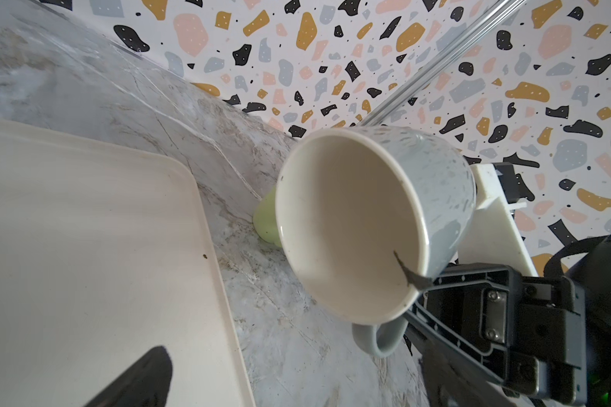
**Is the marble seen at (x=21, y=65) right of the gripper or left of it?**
left

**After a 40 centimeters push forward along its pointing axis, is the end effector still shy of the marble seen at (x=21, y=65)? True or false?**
false

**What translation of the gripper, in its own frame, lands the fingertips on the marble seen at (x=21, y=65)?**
left: 27.8 centimeters, up: 9.3 centimeters, forward: 23.3 centimeters

